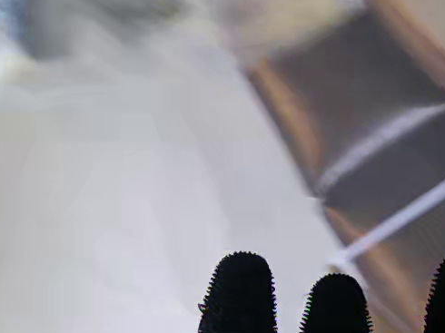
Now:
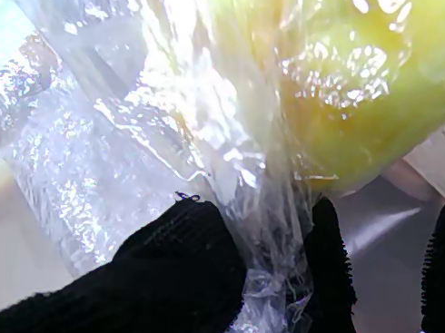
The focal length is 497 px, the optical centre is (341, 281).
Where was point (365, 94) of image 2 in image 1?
out of view
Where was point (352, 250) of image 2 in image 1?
[378, 144]
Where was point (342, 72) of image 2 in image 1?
out of view
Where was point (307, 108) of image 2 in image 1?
out of view
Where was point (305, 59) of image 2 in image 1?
out of view
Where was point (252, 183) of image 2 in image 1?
out of view
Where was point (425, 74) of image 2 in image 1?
out of view
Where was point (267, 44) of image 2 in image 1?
out of view
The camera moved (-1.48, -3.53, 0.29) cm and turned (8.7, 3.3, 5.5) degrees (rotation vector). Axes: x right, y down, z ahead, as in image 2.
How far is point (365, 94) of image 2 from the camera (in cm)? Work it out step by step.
Same point in image 1: out of view, so can't triangulate
Depth by eye ≈ 10.3 cm
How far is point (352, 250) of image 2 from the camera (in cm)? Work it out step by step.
Same point in image 1: (378, 144)
Lens distortion: small
Corrected for the turn = (378, 144) rotated by (-8.7, -3.3, -5.5) degrees = (339, 221)
Disparity in y = 221 - 250 = -29 px
Pixels from centre = 221 - 281 = -60 px
Depth = (focal length · move down - pixels from centre · move ahead) / disparity = (497 · (-3.53) - (-60) · 0.29) / (-29) = (-1754.41 - (-17.4)) / (-29) = -1737.01 / (-29) = 59.9 cm
